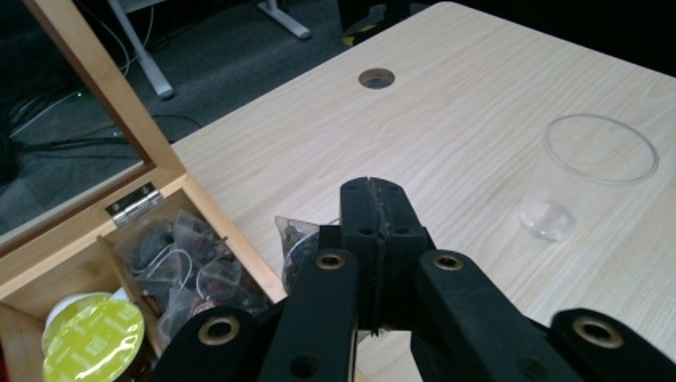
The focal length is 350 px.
> Please determine whether the spot at [296, 34] is closer to the camera than the green capsule lid at [91, 338]. Yes or no?
no
> Please determine whether the spot at [413, 298] is closer to the camera than the spot at [98, 159]. Yes or no?
yes
> Please determine whether the spot at [147, 315] is closer to the camera than the spot at [357, 51]. Yes or no?
yes
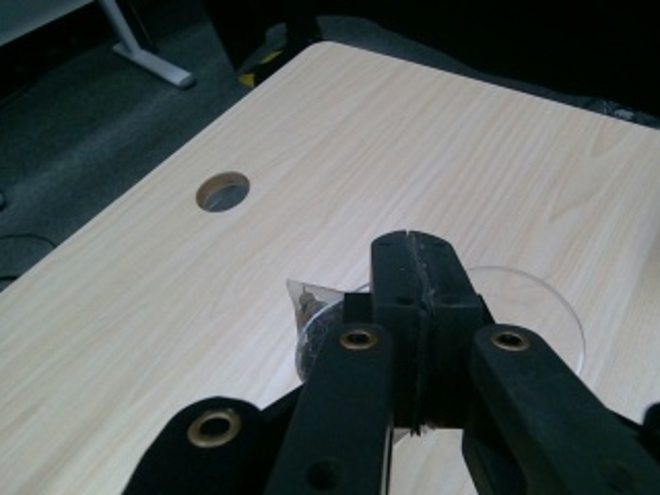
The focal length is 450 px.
> Please determine whether the spot at [444, 205] is closer to the camera than the spot at [62, 203]. Yes or no?
yes
> Please determine whether the spot at [31, 133] is closer to the camera than the spot at [407, 192]. Yes or no?
no
> Please determine whether the spot at [341, 331] is closer to the camera than the spot at [147, 75]. Yes or no?
yes
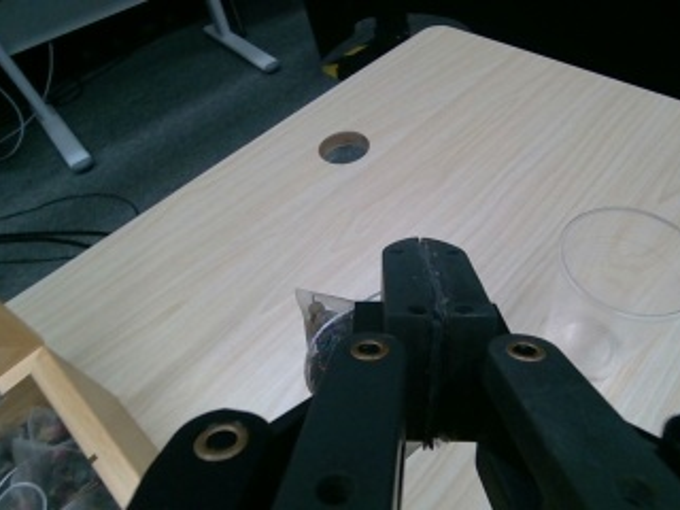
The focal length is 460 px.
> Please determine whether the spot at [279, 37] is closer to the camera than the spot at [358, 192]. Yes or no?
no
> Please determine whether the spot at [120, 334] is closer to the camera than the spot at [636, 215]. Yes or no?
no
> Please determine whether the spot at [54, 211] is closer to the camera than the spot at [651, 362]. Yes or no?
no
